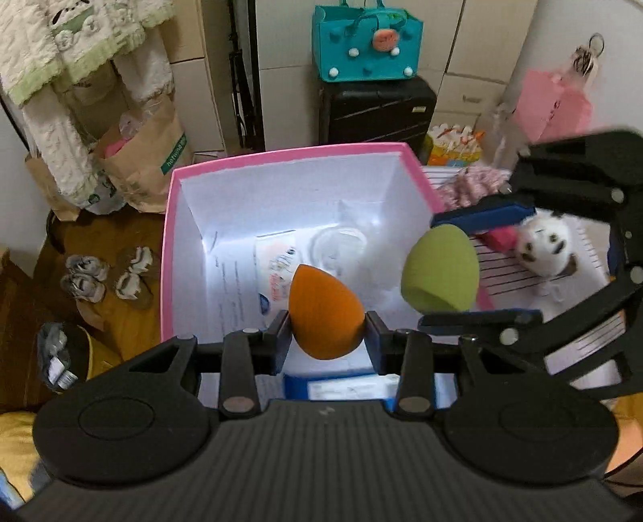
**Question:** The spot at pixel (329, 286) or the blue packet @ (345, 387), farther from camera?
**Answer:** The blue packet @ (345, 387).

**Question:** The pink box @ (168, 257) or the orange sponge @ (323, 311), farther from camera?
**Answer:** The pink box.

**Question:** The spot at pixel (166, 184) or the spot at pixel (569, 163), farther from camera?
**Answer:** The spot at pixel (166, 184).

**Question:** The spot at pixel (406, 336) or the spot at pixel (455, 143), farther from camera?
**Answer:** The spot at pixel (455, 143).

**Question:** The spot at pixel (222, 235) or the spot at pixel (537, 40), farther from camera?
**Answer:** The spot at pixel (537, 40).

**Question:** What's the straight distance from the blue packet @ (345, 387) over to the orange sponge @ (323, 311)?
**Answer:** 4.3 inches.

